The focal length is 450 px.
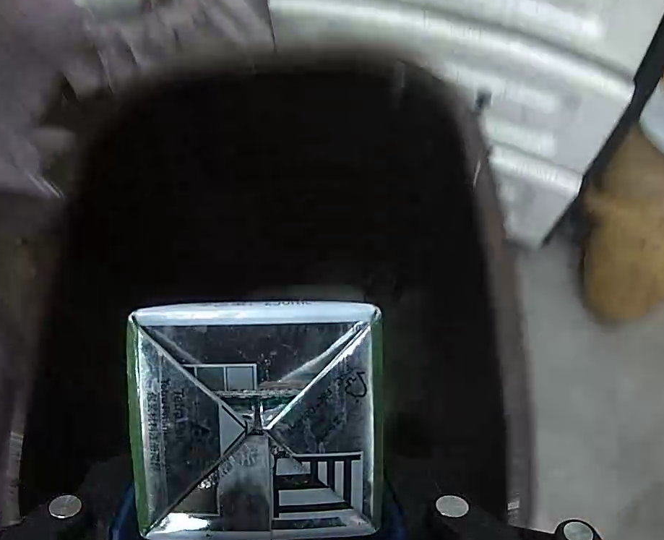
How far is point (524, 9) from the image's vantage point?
37.9 cm

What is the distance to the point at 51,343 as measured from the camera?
0.557 ft

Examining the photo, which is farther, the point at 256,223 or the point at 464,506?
the point at 256,223

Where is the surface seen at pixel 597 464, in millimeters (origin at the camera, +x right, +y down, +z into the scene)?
(474, 311, 613)

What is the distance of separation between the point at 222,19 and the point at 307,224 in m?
0.302

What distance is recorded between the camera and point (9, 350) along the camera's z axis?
159 millimetres

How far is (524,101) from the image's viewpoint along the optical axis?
0.476 metres

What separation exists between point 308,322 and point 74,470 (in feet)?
0.543

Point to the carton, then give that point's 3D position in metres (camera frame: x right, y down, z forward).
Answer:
[256, 424], at (-0.014, 0.030, 0.081)

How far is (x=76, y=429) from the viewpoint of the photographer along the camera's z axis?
183 mm

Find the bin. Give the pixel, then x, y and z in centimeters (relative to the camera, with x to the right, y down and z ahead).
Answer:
[462, 193], at (6.2, -3.7, 20.4)

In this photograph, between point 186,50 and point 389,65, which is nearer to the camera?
point 389,65

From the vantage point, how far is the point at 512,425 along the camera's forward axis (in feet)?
0.478

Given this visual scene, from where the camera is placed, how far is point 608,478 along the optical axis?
60.0cm

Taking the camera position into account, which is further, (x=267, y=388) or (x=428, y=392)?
(x=428, y=392)

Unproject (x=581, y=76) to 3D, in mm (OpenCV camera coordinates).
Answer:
(287, -220, 409)

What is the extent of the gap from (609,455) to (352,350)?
775mm

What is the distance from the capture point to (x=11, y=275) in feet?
0.540

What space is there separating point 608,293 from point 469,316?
606 mm
